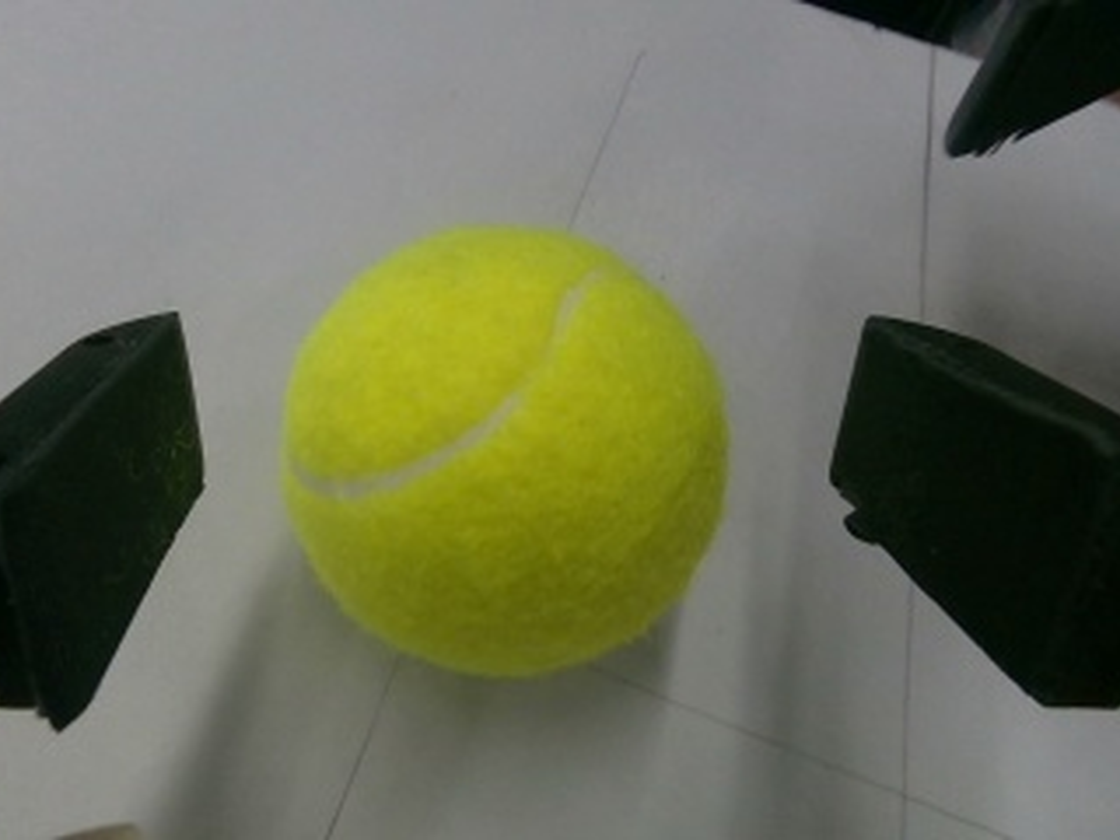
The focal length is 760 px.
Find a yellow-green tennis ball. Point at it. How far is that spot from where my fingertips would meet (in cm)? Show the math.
Where the fingertips would meet: pixel (501, 387), depth ≈ 10.8 cm
Yellow-green tennis ball: pixel (509, 428), depth ≈ 8.7 cm
Forward = object depth - fingertip depth = 8.7 - 10.8 = -2.1 cm
Right of the fingertips ≈ 0.0 cm
Down from the fingertips ≈ 0.6 cm
Straight-line distance = √(forward² + right² + down²) = √((-2.1)² + 0.0² + 0.6²) = 2.2 cm
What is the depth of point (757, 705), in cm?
13.9
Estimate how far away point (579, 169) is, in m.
0.207
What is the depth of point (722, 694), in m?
0.139
